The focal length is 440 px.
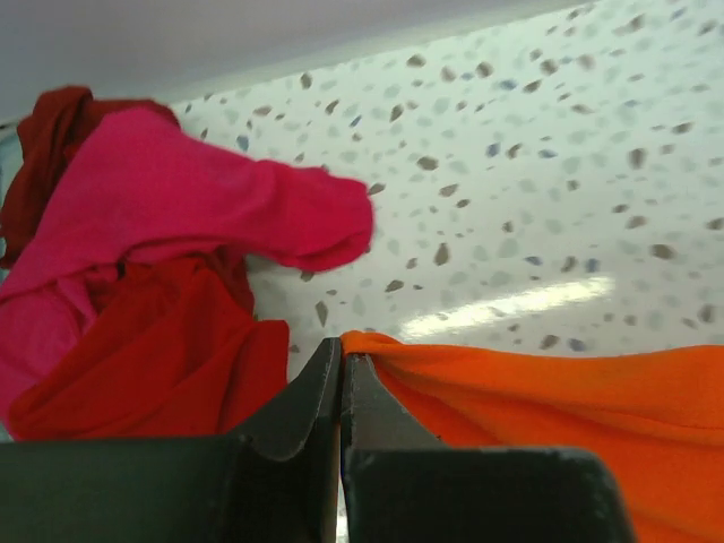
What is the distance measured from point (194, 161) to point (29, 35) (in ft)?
0.732

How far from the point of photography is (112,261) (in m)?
0.396

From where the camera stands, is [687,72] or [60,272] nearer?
[60,272]

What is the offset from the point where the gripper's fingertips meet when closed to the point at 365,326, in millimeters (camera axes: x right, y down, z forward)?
(5, 27, 296)

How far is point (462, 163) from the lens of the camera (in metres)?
0.471

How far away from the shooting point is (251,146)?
497 millimetres

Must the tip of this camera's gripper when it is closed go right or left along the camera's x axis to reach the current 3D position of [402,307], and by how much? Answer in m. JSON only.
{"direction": "right", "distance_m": 0.041}

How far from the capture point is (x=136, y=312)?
0.333 metres

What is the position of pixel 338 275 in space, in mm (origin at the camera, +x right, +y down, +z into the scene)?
(-32, 0, 457)

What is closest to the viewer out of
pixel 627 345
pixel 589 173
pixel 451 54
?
pixel 627 345

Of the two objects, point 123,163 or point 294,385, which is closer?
point 294,385

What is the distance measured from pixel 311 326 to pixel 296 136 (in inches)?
8.43

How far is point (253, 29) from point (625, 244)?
1.478ft

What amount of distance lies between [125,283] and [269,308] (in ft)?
0.445

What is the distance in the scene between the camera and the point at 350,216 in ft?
1.444

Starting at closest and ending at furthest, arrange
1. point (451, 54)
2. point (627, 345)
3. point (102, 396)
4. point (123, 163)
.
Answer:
1. point (102, 396)
2. point (123, 163)
3. point (627, 345)
4. point (451, 54)

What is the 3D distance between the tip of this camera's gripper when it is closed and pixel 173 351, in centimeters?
21.9

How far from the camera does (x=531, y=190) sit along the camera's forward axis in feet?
1.505

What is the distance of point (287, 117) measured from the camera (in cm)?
50.0

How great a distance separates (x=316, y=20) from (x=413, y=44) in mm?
113

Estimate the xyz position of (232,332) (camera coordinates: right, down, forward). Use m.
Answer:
(-0.106, 0.044, 0.342)

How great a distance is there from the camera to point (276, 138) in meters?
0.496

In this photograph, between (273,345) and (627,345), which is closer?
(273,345)

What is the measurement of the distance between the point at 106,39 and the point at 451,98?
1.206ft

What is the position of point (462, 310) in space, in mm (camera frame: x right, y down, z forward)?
(92, 35, 440)

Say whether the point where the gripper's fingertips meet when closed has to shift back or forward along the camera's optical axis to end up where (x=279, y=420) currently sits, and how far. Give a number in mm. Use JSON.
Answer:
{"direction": "back", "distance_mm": 68}

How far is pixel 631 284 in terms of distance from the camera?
1.413ft
